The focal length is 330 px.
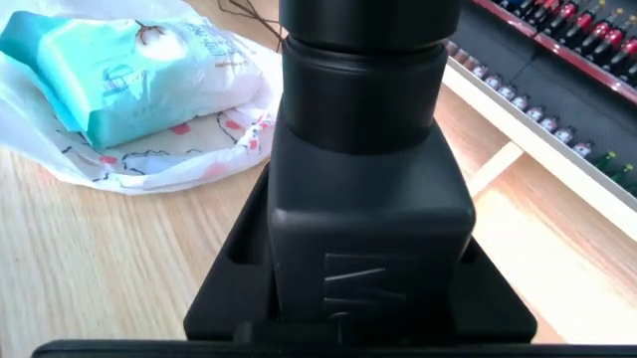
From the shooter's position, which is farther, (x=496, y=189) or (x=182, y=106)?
(x=496, y=189)

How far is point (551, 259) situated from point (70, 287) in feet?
1.713

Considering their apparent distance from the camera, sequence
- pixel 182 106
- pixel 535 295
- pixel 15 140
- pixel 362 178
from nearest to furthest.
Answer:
pixel 362 178, pixel 15 140, pixel 182 106, pixel 535 295

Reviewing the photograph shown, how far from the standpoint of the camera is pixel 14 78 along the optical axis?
0.237 metres

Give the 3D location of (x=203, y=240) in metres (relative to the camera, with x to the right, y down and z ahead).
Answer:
(-0.093, 0.047, 0.264)

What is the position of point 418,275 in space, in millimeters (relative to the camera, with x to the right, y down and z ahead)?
(20, 19, 65)

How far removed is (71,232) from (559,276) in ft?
1.772

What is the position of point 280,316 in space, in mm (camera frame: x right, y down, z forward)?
(-9, 30, 74)

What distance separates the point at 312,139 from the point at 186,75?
0.911ft

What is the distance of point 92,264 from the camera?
0.683ft

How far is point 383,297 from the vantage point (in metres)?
0.069

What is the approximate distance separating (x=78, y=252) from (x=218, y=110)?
0.222 metres

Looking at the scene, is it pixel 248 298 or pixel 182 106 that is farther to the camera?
pixel 182 106

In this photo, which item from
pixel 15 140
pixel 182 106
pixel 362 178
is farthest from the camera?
pixel 182 106

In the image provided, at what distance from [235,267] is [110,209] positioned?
211mm

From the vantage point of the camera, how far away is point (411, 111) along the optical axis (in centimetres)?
6.5

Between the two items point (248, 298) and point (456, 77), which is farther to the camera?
point (456, 77)

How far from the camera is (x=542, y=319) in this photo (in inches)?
17.73

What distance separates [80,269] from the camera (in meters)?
0.203

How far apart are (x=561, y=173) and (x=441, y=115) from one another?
21.2cm

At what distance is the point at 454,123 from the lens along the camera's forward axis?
49.7cm

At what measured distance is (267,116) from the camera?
37.7cm

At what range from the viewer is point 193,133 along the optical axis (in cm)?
34.4
